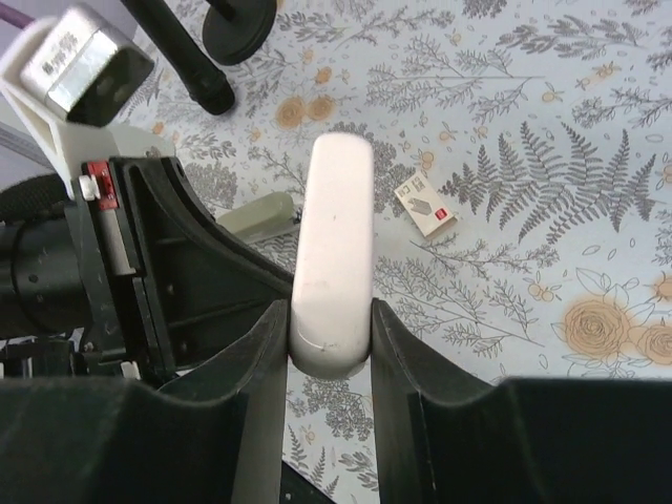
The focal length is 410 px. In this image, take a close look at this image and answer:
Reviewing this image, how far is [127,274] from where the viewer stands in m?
0.18

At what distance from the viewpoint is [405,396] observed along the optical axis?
0.07 meters

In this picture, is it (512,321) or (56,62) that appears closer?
(56,62)

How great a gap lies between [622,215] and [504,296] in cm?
10.2

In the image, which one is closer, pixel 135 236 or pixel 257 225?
pixel 135 236

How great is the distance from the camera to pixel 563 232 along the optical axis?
0.32m

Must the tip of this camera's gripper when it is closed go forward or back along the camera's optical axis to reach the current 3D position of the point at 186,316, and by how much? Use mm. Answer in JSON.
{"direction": "forward", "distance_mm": 45}

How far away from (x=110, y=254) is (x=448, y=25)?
1.210 feet

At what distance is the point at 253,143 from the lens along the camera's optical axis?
1.607ft

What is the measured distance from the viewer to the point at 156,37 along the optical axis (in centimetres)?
42.8

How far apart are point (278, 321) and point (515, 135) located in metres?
0.31

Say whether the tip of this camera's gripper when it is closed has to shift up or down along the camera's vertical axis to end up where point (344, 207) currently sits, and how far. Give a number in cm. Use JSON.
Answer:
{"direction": "up", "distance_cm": 3.8}

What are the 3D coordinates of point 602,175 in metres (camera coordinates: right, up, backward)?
(0.202, 0.061, -0.310)

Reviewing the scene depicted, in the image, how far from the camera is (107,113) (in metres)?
0.19

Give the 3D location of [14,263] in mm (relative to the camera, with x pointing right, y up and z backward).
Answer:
(-140, -3, -177)

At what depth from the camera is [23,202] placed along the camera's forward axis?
0.18m

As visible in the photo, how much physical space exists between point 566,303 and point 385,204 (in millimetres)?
175

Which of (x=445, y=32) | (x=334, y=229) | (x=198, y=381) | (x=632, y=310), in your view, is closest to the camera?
(x=198, y=381)

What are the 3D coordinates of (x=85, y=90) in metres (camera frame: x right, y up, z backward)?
(-0.100, 0.066, -0.163)

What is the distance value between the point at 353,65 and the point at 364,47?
0.071 feet

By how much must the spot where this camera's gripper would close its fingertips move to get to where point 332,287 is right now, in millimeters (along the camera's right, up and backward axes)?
(0, 9, 9)

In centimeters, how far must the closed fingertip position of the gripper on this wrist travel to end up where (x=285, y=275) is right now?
7.6

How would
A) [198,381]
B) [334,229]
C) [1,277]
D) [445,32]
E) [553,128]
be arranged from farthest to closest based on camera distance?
[445,32], [553,128], [1,277], [334,229], [198,381]

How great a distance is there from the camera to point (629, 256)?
294mm

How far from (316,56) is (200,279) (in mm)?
361

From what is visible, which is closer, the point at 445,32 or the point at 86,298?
the point at 86,298

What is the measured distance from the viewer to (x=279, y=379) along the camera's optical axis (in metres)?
0.09
